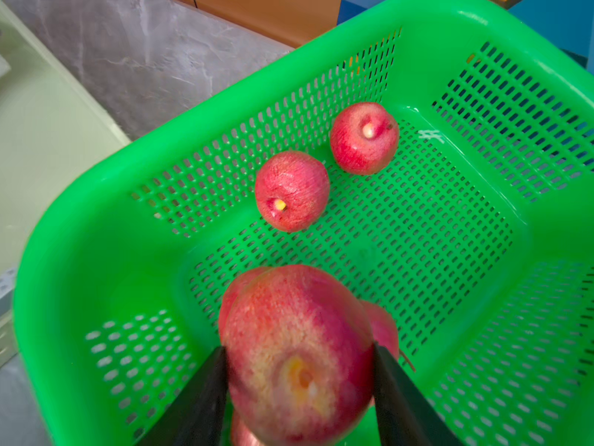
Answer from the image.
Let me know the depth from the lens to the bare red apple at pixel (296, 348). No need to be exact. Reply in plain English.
From the viewpoint of this photo, the bare red apple at pixel (296, 348) is 3 inches away.

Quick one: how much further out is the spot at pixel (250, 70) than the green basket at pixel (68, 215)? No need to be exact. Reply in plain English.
Measured from the camera, the spot at pixel (250, 70) sits behind the green basket at pixel (68, 215) by 6 inches.

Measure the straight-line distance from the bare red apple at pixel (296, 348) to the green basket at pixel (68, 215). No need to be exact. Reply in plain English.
Between the bare red apple at pixel (296, 348) and the green basket at pixel (68, 215), the distance is 6 inches.

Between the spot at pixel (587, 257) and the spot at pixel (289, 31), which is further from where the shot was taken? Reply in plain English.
From the camera's viewpoint, the farther of the spot at pixel (289, 31) and the spot at pixel (587, 257) is the spot at pixel (289, 31).

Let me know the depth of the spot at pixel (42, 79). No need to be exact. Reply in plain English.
Measured from the camera, the spot at pixel (42, 79) is 11 inches away.

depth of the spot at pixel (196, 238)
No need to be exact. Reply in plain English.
The spot at pixel (196, 238) appears at a camera distance of 9 inches.

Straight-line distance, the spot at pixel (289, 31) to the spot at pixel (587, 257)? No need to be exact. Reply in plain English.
The 3D distance between the spot at pixel (289, 31) and the spot at pixel (587, 257) comes to 15 inches.

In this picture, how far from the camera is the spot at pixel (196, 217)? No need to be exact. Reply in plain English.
From the viewpoint of this photo, the spot at pixel (196, 217) is 8 inches away.

